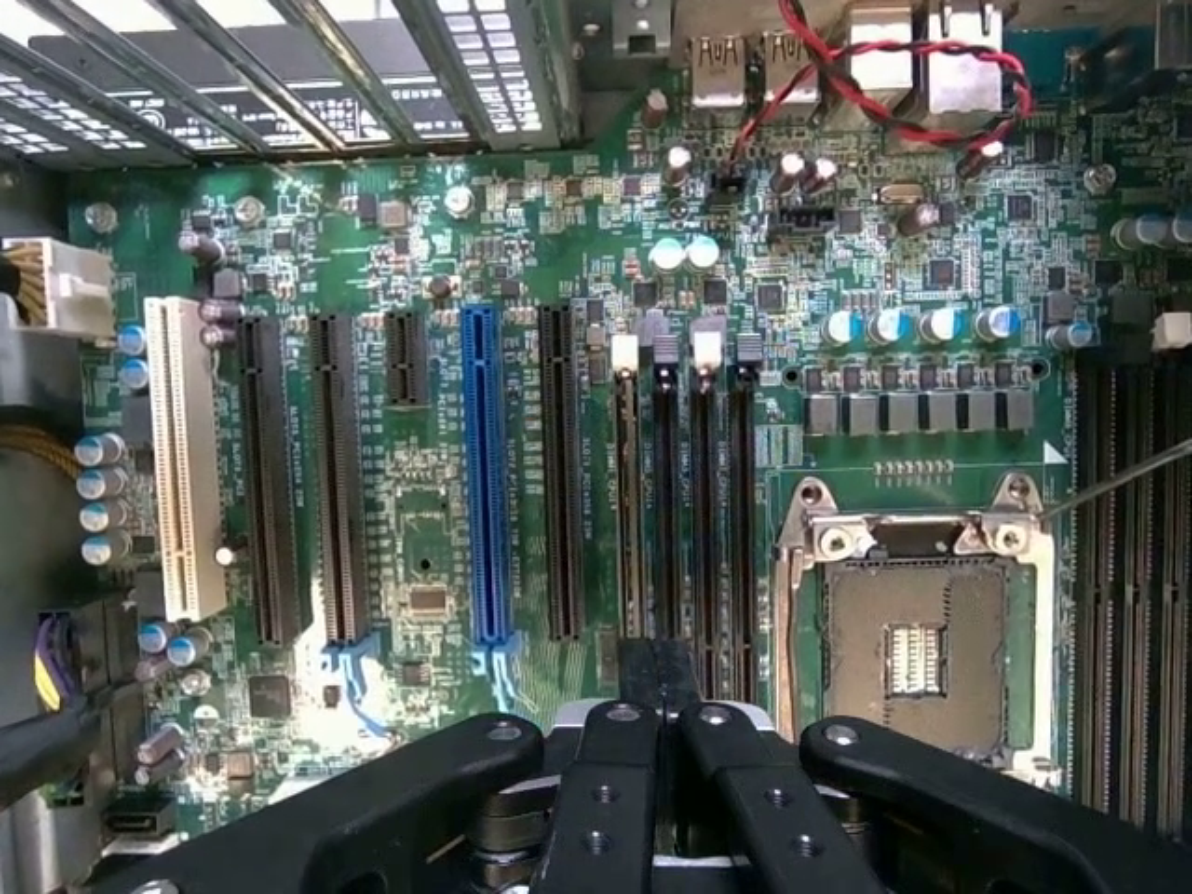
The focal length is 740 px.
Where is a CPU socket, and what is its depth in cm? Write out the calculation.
Pixel: (921, 634)
Edge pixels: (820, 632), (1055, 628)
Span in pixels = sqrt((1055 - 820)^2 + (632 - 628)^2) = 235 px
Physical span: about 6.6 cm
Depth = focal length * physical span / span in pixels = 740 * 6.6 / 235 = 20.8 cm
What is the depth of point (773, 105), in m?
0.168
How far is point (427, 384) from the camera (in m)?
0.203
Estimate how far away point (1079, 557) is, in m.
0.202
